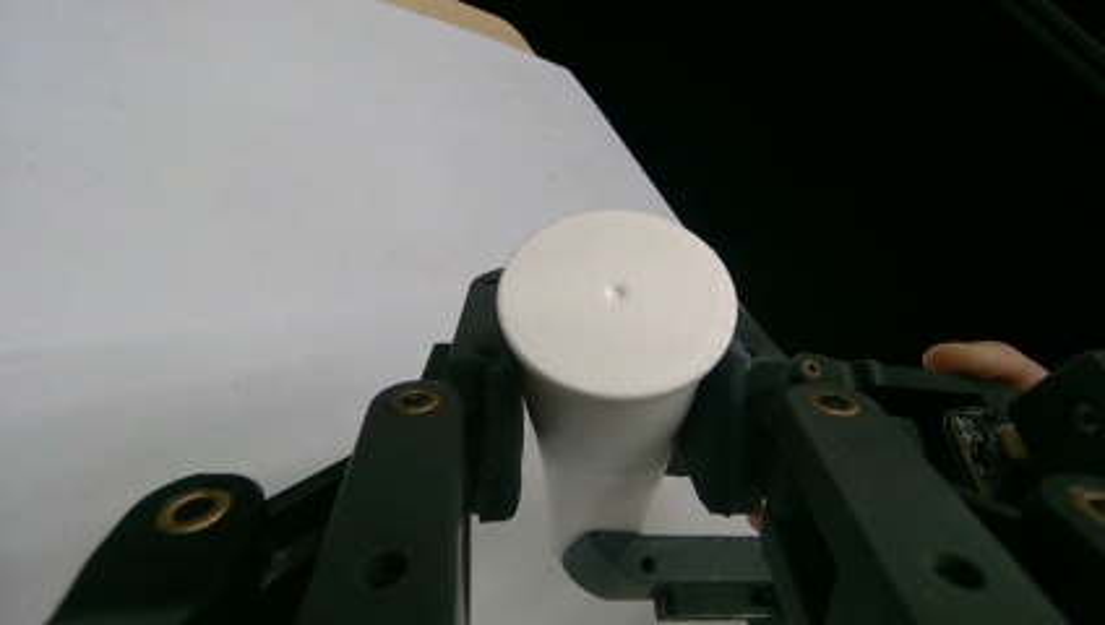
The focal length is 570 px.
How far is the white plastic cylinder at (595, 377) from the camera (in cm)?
8.3
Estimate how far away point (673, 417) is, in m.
0.085
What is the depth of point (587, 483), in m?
0.097
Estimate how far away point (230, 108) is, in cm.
26.1
